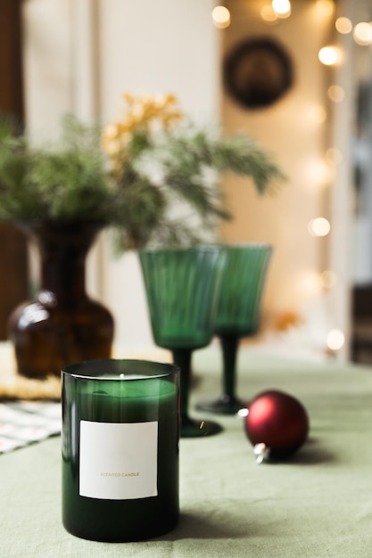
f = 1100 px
> Which is farther out, the amber glass vase or the goblet stem seen at x=184, y=396?
The amber glass vase
> Compare the depth of the red christmas ornament and the green glass candle jar; which is closer to the camera?
The green glass candle jar
> Find the depth of the green glass goblet seen at x=183, y=312. Round it. Write numbers in words.
Ninety-five centimetres
> Which one's further back, the point at x=202, y=155 or the point at x=204, y=263?
The point at x=202, y=155
> From where the camera sits, does the point at x=51, y=157 lie nearer than the point at x=213, y=460? Write 1 for yes and 0 for no.
0
